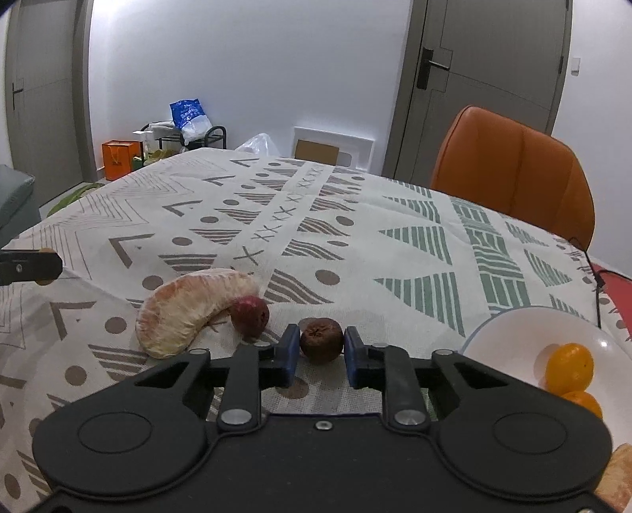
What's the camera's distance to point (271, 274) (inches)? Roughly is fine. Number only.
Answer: 9
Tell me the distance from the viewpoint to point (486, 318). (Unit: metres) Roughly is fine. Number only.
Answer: 0.20
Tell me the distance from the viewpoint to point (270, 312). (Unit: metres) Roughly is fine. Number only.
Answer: 0.19
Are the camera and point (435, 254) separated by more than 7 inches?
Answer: yes
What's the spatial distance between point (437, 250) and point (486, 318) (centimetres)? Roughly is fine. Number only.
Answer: 9
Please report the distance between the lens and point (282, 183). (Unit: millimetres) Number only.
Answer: 372
